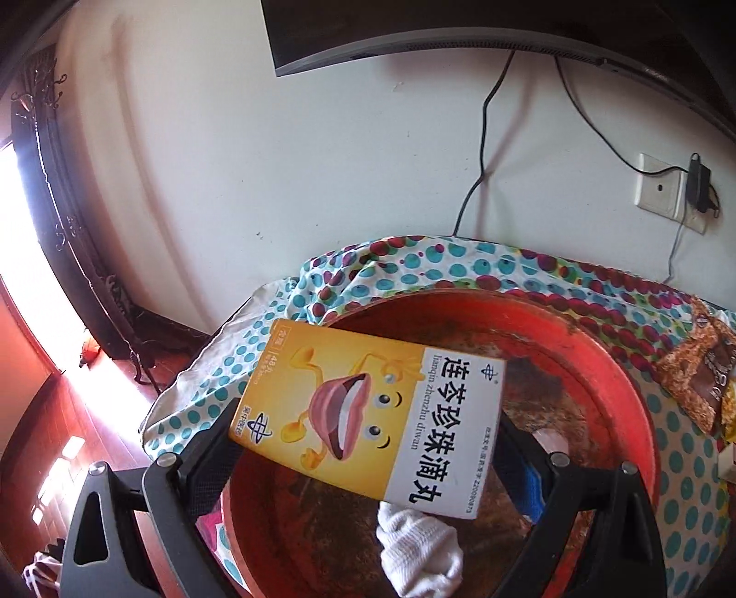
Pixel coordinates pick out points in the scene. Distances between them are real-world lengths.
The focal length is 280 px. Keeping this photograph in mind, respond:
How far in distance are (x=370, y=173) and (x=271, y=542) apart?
1.609 ft

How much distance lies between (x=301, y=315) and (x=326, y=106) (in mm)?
366

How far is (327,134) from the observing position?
0.403 meters

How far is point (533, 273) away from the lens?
33.0cm

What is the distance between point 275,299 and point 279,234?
15.7cm

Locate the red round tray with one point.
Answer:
(612, 367)

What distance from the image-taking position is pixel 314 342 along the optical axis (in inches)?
3.94

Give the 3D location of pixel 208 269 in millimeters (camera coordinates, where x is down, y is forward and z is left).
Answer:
(-159, 823, 509)

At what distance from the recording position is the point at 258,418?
0.289 feet

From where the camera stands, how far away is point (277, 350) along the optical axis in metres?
0.102

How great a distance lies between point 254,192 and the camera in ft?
1.794

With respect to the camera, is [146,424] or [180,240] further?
[180,240]

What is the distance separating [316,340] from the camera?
10.0 centimetres

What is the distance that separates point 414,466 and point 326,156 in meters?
0.489

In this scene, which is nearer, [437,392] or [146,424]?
[437,392]

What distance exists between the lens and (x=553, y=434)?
5.84 inches

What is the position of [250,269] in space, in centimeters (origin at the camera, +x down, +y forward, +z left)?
(-13.2, 72.5, 31.1)

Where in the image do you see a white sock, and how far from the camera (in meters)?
(419, 552), 0.110 meters

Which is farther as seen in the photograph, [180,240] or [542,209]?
[180,240]
